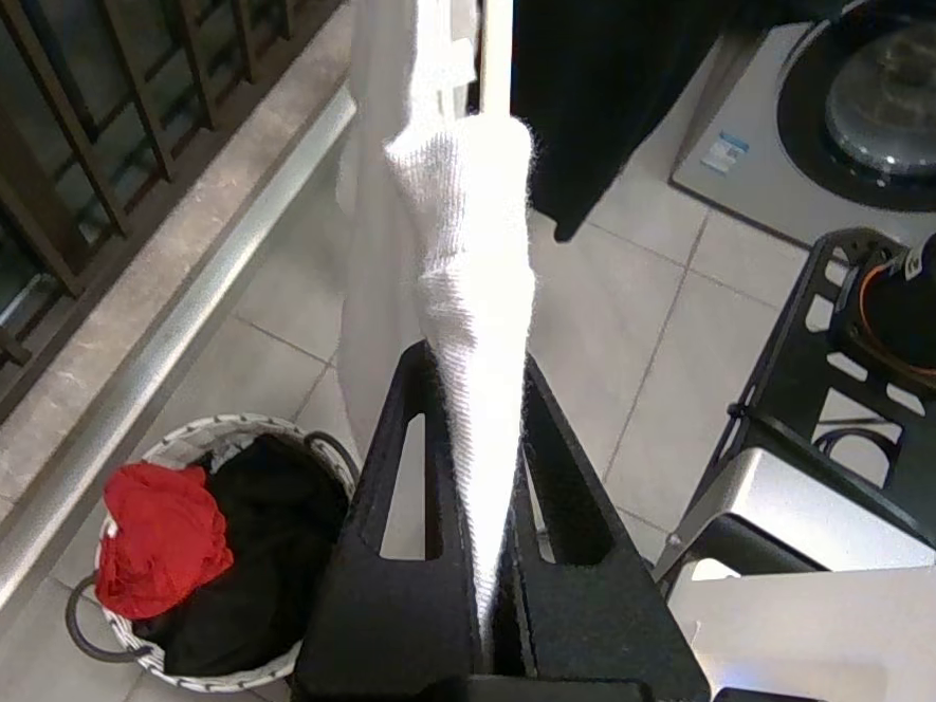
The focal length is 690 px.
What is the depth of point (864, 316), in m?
0.494
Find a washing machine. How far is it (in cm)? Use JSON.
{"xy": [897, 99], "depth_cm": 127.1}
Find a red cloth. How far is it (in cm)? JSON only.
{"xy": [164, 554], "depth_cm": 89.9}
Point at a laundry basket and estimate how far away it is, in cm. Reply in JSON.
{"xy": [216, 436], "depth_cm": 102.0}
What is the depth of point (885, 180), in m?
1.284
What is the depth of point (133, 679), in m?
1.191
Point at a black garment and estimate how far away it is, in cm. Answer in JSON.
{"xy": [235, 626], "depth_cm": 91.2}
